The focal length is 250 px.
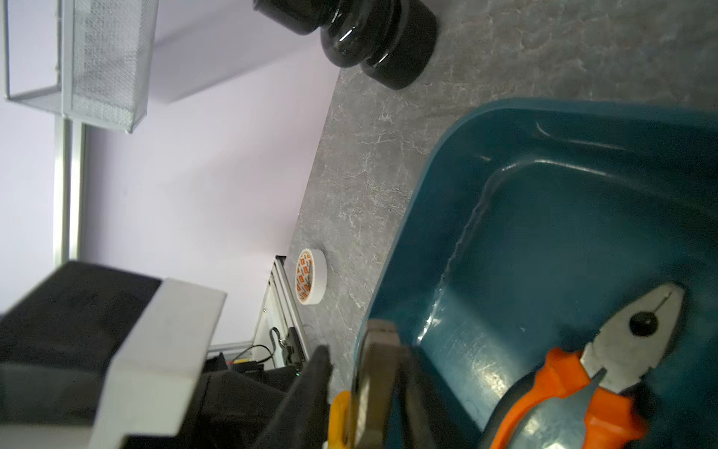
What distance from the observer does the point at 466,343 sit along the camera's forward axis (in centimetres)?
20.8

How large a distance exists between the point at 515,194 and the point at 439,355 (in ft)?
0.47

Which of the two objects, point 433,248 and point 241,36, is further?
point 241,36

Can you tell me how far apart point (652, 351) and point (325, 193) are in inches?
16.83

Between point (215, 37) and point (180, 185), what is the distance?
26.6 cm

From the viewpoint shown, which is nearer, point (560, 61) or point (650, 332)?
point (650, 332)

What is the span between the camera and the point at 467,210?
0.693 feet

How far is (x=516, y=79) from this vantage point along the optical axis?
0.20m

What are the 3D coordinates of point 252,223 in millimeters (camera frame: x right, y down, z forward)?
(-260, 13, 605)

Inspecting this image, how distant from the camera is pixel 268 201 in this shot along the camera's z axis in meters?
0.59

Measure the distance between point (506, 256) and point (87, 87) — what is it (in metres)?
0.47

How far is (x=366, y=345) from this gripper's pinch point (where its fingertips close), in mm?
18

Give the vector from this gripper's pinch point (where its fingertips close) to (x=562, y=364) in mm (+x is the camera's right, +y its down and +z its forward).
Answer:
(115, 27, 49)

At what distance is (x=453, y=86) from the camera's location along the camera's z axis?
0.26m

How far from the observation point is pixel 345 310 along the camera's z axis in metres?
0.37

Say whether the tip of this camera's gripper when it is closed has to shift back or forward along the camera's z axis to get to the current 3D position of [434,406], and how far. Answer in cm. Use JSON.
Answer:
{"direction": "back", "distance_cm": 3.0}

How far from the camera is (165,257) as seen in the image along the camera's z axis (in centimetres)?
55.4

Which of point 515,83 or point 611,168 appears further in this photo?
point 515,83

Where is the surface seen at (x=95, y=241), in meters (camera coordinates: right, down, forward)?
(-0.511, 0.041, 0.483)

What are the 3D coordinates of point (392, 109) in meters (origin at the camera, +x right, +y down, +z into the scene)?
(0.042, -0.137, 0.339)

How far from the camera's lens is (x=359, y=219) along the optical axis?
14.68 inches

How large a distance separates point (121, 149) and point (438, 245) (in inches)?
21.87

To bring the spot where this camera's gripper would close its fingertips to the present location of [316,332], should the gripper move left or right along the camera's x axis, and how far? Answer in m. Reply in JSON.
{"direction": "left", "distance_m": 0.079}

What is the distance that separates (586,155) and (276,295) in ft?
2.11

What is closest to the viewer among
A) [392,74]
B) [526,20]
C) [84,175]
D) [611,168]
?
[611,168]

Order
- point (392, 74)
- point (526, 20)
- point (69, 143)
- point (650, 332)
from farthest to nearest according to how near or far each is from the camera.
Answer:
point (69, 143), point (392, 74), point (526, 20), point (650, 332)

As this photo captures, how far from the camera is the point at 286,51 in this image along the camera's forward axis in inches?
19.18
